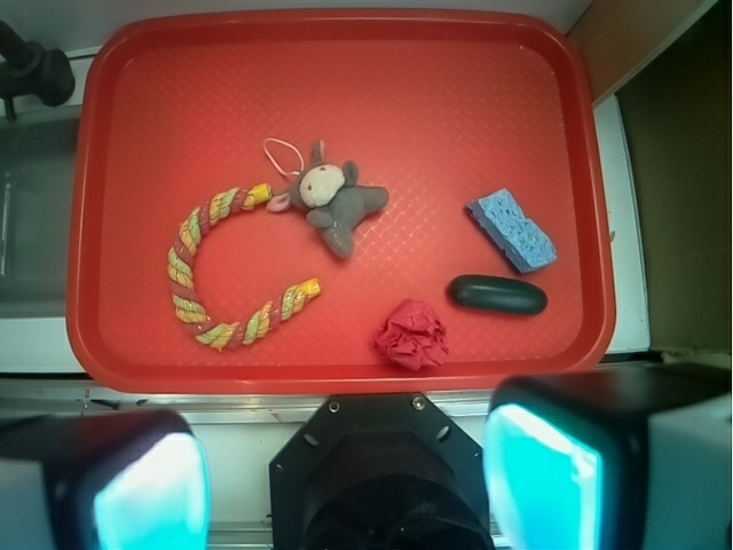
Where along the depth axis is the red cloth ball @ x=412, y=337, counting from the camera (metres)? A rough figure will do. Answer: 0.26
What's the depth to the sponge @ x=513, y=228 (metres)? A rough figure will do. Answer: 0.29
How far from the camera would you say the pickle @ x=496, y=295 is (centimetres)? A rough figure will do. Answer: 28
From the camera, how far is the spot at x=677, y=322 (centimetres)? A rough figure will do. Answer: 28
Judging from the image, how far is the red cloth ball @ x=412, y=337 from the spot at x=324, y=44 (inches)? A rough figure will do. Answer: 10
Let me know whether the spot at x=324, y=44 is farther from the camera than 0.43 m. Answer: No
